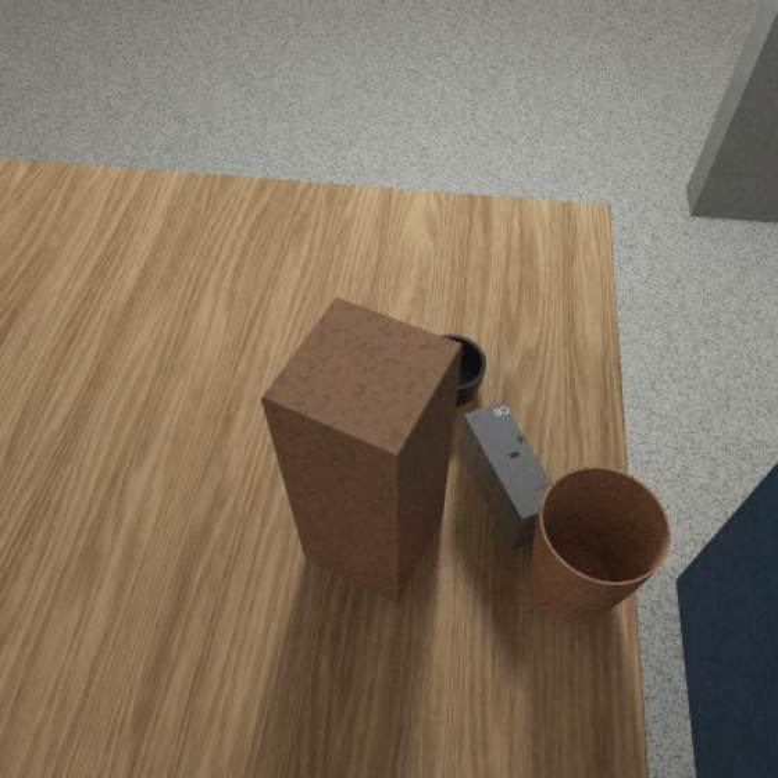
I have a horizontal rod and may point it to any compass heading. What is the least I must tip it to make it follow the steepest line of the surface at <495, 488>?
~89°.
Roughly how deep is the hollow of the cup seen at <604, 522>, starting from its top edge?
~0.089 m.
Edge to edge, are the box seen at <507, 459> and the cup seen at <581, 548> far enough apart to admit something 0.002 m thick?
Yep.
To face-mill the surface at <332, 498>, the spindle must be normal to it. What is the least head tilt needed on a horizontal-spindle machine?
~0°.
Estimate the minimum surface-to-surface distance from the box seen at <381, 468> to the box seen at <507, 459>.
~0.032 m.
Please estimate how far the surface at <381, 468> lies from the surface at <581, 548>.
~0.212 m.
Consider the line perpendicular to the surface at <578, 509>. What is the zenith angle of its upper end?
~84°.
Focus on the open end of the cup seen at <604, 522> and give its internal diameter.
~0.067 m.
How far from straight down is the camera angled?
~36°.
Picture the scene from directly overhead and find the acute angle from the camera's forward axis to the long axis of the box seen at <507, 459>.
~21°.
